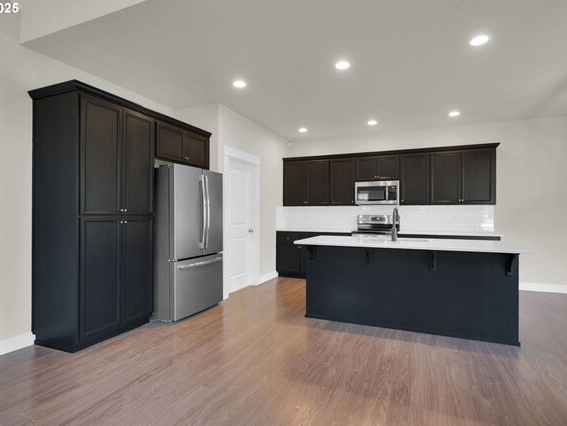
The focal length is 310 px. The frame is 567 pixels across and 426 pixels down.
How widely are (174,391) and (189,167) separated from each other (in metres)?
2.46

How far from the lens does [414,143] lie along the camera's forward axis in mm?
6004

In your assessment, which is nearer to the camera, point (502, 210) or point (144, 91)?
point (144, 91)

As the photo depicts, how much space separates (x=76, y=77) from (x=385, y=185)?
4.93 metres

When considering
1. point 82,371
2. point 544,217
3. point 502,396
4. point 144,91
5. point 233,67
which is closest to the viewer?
point 502,396

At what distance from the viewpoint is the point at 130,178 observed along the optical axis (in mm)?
3427

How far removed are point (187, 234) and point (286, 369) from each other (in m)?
2.01

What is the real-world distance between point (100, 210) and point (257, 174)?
2.99 meters

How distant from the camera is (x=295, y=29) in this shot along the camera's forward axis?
2713mm

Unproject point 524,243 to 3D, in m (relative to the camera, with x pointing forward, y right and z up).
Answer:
(5.25, 4.17, -0.53)

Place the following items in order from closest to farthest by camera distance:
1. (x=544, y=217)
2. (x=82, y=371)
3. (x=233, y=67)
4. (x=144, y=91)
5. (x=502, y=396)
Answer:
(x=502, y=396) → (x=82, y=371) → (x=233, y=67) → (x=144, y=91) → (x=544, y=217)

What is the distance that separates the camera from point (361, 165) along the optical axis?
239 inches

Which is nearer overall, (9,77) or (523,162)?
(9,77)

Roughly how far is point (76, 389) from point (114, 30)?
2.94 meters

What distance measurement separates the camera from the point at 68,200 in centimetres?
295

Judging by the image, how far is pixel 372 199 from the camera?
5946 millimetres

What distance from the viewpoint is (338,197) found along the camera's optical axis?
20.6 feet

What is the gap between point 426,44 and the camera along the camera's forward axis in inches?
115

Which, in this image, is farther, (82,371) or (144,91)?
(144,91)

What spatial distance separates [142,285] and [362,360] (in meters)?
2.50

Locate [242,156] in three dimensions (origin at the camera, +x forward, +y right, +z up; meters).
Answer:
(5.19, -0.68, 0.95)

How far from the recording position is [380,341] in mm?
3147

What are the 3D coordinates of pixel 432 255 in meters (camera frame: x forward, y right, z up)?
(3.30, 1.61, -0.46)
